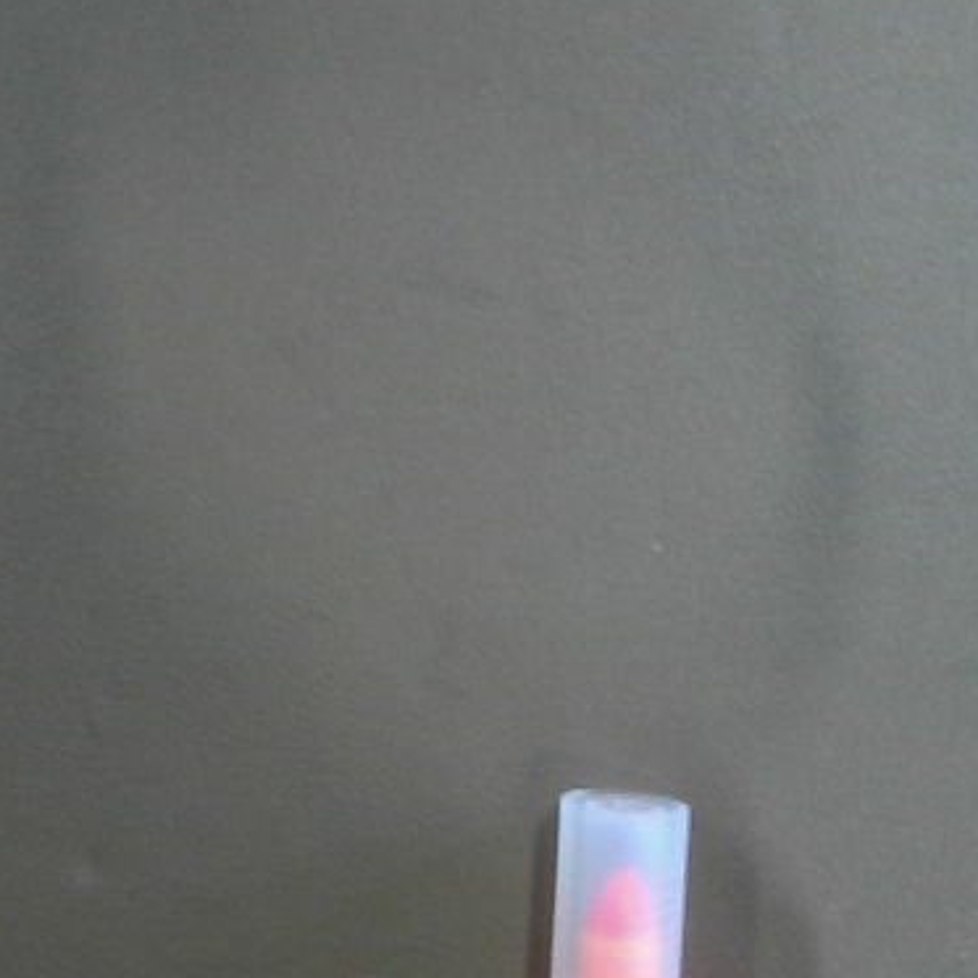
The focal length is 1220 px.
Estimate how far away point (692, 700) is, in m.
0.156
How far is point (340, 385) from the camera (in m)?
0.158
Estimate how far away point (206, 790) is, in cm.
15.6
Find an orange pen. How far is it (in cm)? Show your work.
Pixel: (619, 921)
Edge pixels: (553, 967), (676, 974)
Size in pixels = √((676 − 553)² + (974 − 967)²) = 123 px
Physical size ≈ 1.5 cm
Depth = focal length × physical size ÷ size in pixels = 1220 × 1.5 ÷ 123 = 14.9 cm
